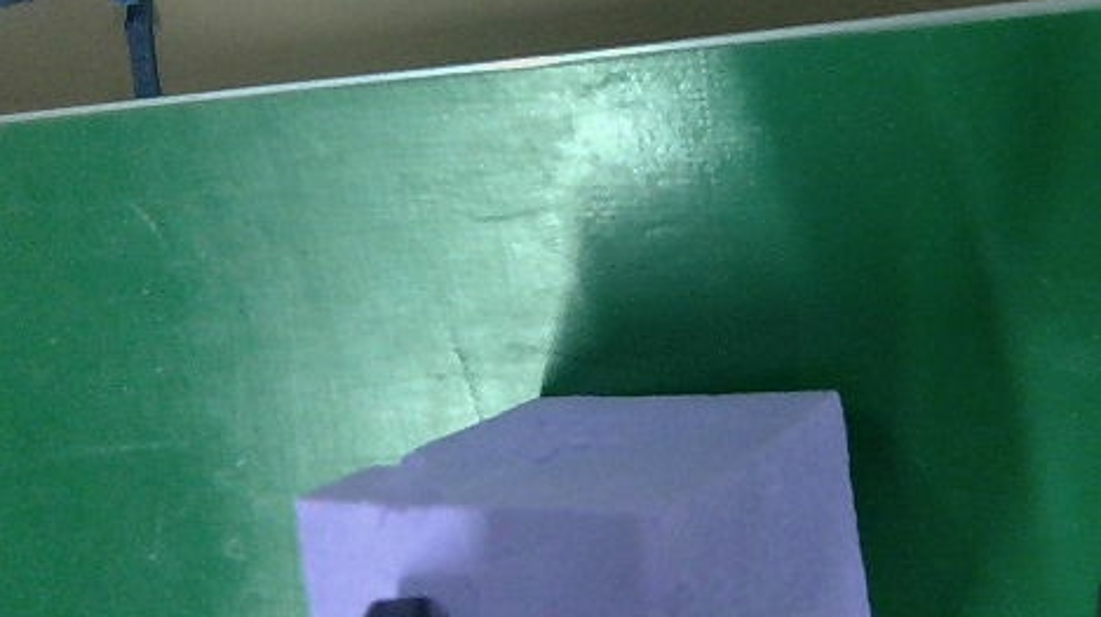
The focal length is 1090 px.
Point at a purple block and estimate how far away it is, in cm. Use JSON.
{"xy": [637, 564], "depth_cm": 12.7}
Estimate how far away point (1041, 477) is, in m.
0.17
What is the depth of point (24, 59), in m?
0.30
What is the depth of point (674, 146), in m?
0.18
